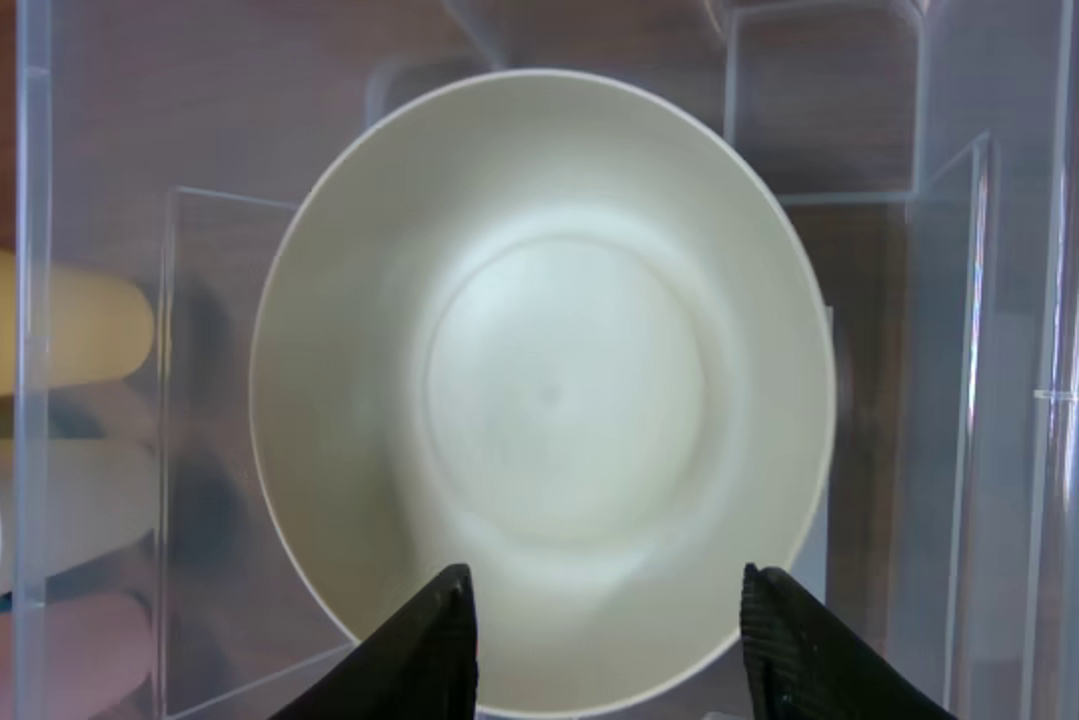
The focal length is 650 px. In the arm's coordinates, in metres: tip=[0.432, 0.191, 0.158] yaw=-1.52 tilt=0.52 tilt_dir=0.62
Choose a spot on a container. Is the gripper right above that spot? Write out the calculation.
Container: pixel (914, 113)
Going straight down, the gripper lands at: (753, 451)
Error right in the picture ≈ 0.057 m
Error up in the picture ≈ 0.124 m
Picture right, in the arm's axes = (cos(yaw), sin(yaw)) = (cos(-1.52), sin(-1.52)) = (0.051, -0.999)
Picture up, in the arm's axes = (-sin(yaw), cos(yaw)) = (0.999, 0.051)
Move = error right × picture right + error up × picture up = 0.057 × (0.051, -0.999) + 0.124 × (0.999, 0.051) = (0.127, -0.051) m
Target = tip + move = (0.432, 0.191) + (0.127, -0.051) = (0.559, 0.140) m
Length of the move = √(0.127² + (-0.051)²) = 0.137 m
Lined up (within 0.02 m)? 0.137 ≥ 0.02, so no
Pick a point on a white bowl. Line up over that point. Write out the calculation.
White bowl: pixel (544, 379)
Going straight down, the gripper lands at: (753, 451)
Error right in the picture ≈ -0.077 m
Error up in the picture ≈ 0.028 m
Picture right, in the arm's axes = (cos(yaw), sin(yaw)) = (cos(-1.52), sin(-1.52)) = (0.051, -0.999)
Picture up, in the arm's axes = (-sin(yaw), cos(yaw)) = (0.999, 0.051)
Move = error right × picture right + error up × picture up = -0.077 × (0.051, -0.999) + 0.028 × (0.999, 0.051) = (0.024, 0.078) m
Target = tip + move = (0.432, 0.191) + (0.024, 0.078) = (0.456, 0.269) m
Length of the move = √(0.024² + 0.078²) = 0.082 m
Already lined up (within 0.02 m)? 0.082 ≥ 0.02, so no
